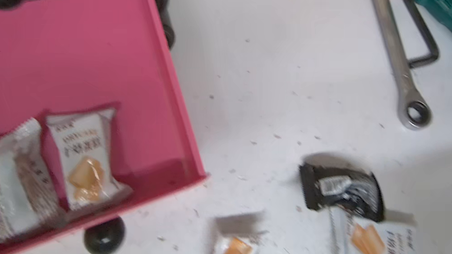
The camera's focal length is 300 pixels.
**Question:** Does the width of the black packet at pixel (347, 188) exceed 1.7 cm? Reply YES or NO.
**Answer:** YES.

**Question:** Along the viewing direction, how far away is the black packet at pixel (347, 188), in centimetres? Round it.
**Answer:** 27 cm.

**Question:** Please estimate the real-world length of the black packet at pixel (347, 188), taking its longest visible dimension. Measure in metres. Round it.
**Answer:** 0.07 m.

